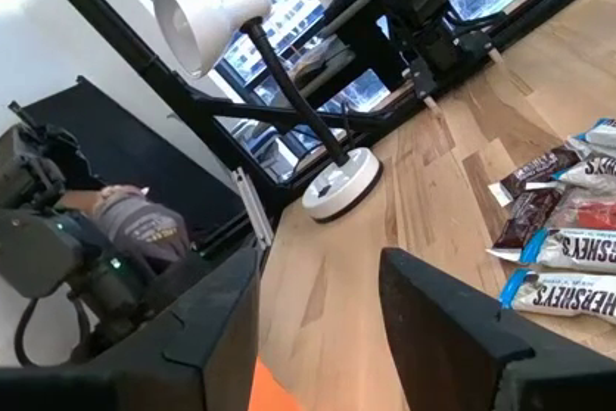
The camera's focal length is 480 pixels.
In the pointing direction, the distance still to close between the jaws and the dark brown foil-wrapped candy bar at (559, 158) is 269 millimeters.
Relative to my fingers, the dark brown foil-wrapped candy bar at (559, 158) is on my right.
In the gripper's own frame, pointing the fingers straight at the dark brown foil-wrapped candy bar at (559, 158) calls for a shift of 209 millimeters to the right and 56 millimeters down.
